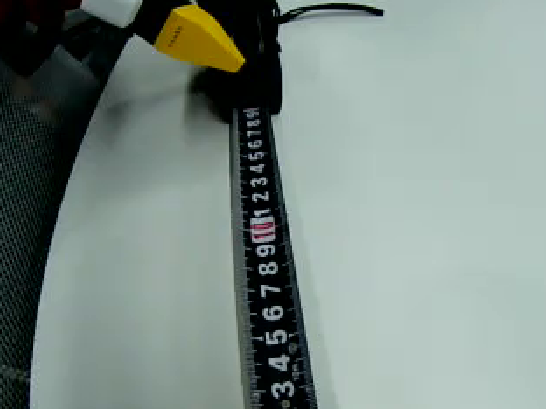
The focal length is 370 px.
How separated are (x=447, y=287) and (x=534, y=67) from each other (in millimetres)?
258

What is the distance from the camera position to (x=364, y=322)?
142mm

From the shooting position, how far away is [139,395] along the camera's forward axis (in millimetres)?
134

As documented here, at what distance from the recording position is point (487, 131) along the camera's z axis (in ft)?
0.674

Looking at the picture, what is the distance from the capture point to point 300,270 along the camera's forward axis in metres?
0.162

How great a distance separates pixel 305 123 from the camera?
0.227 meters

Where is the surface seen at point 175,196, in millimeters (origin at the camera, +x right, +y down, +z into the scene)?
(-54, -6, 203)

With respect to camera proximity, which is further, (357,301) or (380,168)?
(380,168)

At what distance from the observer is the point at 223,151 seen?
0.221 meters

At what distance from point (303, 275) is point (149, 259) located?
7.8 cm

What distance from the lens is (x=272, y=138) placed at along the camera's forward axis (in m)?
0.202

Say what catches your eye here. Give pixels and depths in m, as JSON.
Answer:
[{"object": "numbered blade", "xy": [261, 291], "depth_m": 0.135}, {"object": "case", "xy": [244, 55], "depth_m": 0.205}]

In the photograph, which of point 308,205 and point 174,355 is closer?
point 174,355

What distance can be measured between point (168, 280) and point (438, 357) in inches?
4.94

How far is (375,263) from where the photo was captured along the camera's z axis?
15.8 centimetres

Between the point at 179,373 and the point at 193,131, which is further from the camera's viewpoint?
the point at 193,131

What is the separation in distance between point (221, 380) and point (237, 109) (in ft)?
0.510

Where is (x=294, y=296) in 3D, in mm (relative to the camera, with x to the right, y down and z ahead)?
(8, 34, 133)
